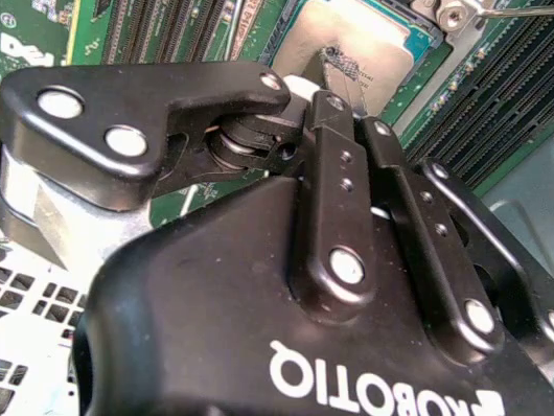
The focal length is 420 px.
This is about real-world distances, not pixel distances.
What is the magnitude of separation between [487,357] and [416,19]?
111 millimetres

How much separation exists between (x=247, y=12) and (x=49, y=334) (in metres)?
0.210

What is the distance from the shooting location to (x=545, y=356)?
0.078 m

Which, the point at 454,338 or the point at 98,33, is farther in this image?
the point at 98,33

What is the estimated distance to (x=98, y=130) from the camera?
66mm

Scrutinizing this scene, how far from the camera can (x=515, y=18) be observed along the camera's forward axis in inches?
5.28

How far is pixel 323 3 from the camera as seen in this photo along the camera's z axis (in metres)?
0.131

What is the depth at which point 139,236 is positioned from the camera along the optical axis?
6.1 centimetres

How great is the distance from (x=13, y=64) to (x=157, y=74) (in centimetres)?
11.2

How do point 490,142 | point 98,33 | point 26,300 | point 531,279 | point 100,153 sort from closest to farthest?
1. point 100,153
2. point 531,279
3. point 98,33
4. point 490,142
5. point 26,300

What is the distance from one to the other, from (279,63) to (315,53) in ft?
0.042

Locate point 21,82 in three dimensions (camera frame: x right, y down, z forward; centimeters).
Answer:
(-4.0, -2.0, 6.6)

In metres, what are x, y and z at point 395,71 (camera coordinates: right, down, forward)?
(0.041, -0.047, 0.143)

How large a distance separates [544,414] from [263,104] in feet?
0.264

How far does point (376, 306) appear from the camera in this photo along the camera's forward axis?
0.066 metres

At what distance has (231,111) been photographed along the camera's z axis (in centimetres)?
9.4

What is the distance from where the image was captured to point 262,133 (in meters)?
0.104

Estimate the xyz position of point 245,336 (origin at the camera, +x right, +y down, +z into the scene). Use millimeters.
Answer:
(-4, 16, 52)

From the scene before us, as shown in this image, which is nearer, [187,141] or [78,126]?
[78,126]

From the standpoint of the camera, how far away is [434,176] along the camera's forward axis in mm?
106

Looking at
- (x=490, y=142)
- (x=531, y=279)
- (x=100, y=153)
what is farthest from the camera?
(x=490, y=142)

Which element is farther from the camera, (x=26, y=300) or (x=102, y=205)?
(x=26, y=300)

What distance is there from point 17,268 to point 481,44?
27.5cm
